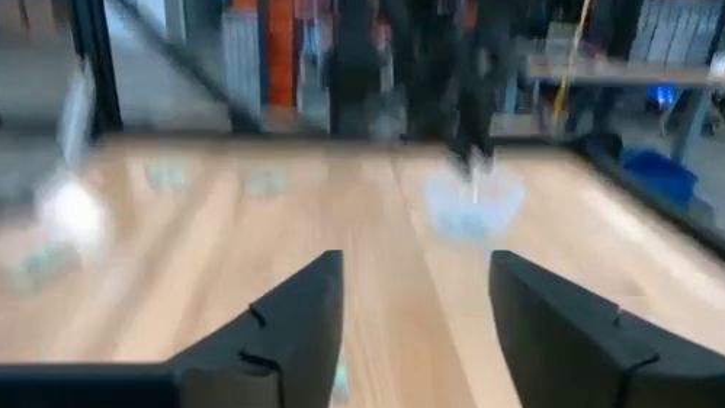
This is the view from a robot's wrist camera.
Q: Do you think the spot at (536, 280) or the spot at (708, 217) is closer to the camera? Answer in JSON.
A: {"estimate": "spot at (536, 280)"}
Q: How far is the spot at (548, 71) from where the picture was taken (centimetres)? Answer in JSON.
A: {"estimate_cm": 226.0}
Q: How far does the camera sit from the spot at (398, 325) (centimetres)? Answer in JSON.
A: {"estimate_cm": 36.4}
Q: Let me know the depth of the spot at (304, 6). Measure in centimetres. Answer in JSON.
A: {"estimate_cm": 241.4}
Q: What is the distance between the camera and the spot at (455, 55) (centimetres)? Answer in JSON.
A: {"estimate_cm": 40.9}
